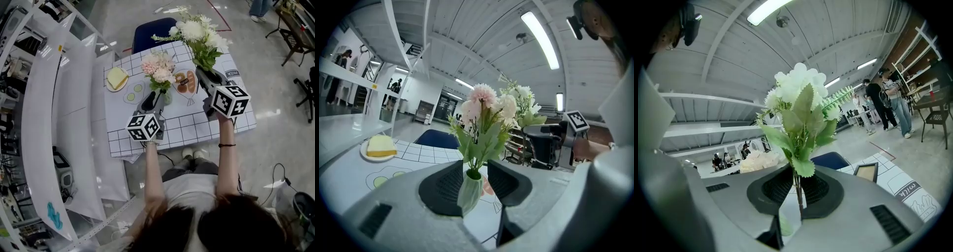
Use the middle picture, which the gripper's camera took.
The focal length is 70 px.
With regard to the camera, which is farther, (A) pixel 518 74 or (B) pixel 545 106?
(B) pixel 545 106

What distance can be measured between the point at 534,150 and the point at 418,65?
16.336ft

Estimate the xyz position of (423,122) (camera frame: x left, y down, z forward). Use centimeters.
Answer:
(322.3, -6.4, 395.5)

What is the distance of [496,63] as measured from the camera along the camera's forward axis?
189.0cm

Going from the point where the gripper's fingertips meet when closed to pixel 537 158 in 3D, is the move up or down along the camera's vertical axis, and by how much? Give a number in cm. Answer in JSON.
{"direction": "down", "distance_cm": 5.4}

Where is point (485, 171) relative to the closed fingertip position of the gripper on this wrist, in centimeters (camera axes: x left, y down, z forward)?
(-3.8, 19.3, 23.9)

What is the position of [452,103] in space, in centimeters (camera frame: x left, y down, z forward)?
(166.0, -140.0, 489.4)

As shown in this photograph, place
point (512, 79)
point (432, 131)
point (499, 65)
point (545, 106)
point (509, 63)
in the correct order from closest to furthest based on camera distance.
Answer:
point (432, 131), point (509, 63), point (499, 65), point (512, 79), point (545, 106)

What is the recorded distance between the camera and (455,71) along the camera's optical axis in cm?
286.0

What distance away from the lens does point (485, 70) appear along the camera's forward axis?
7.744ft

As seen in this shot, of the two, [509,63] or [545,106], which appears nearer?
[509,63]

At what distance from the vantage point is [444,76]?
316.0cm

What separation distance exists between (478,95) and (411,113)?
516.5 cm

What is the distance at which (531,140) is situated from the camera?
195 mm

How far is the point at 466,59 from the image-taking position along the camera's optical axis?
202.3cm

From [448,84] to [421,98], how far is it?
185.6 centimetres

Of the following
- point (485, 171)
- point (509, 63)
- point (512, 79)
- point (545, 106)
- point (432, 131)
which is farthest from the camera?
point (545, 106)

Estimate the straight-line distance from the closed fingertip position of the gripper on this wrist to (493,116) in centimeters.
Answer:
7.2

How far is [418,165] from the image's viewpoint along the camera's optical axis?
0.726ft

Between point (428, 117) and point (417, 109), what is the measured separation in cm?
85.5

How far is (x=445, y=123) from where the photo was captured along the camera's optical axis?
16.732ft

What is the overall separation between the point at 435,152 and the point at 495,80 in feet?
10.615

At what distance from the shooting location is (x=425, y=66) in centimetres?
233.6

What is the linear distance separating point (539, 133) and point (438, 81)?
518.4 cm

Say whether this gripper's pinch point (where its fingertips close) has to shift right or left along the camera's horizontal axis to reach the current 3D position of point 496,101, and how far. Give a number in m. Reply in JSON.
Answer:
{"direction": "right", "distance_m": 0.028}

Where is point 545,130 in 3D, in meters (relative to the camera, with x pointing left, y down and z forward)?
(-0.180, 0.018, 0.154)
